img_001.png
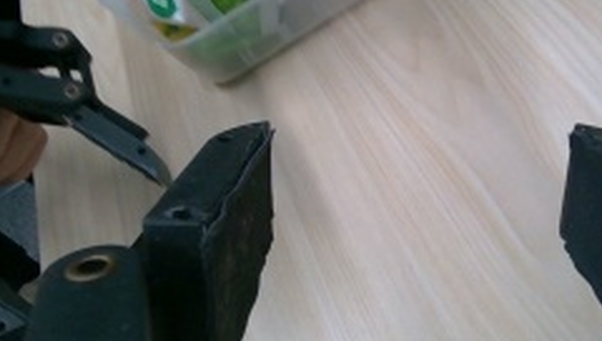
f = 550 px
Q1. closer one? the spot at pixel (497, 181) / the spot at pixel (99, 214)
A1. the spot at pixel (497, 181)

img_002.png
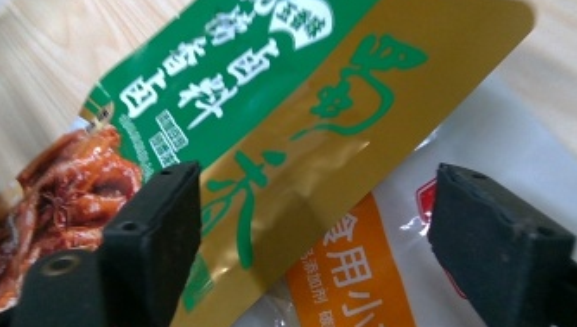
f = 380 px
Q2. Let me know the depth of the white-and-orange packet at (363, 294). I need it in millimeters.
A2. approx. 122 mm

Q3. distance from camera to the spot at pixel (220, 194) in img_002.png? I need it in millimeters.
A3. approx. 133 mm

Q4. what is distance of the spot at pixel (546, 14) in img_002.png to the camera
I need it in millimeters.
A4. approx. 153 mm

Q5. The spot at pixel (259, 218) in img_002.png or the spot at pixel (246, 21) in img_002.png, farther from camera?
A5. the spot at pixel (246, 21) in img_002.png

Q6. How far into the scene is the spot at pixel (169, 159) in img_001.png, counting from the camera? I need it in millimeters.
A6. approx. 327 mm

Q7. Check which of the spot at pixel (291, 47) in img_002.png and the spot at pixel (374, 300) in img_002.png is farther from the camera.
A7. the spot at pixel (291, 47) in img_002.png

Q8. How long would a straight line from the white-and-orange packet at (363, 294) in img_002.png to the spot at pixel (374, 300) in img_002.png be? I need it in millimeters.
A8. approx. 4 mm

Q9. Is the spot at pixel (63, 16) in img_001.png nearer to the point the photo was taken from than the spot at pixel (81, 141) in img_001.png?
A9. no

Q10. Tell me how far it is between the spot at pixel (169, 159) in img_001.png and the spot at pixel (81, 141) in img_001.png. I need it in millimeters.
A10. approx. 76 mm

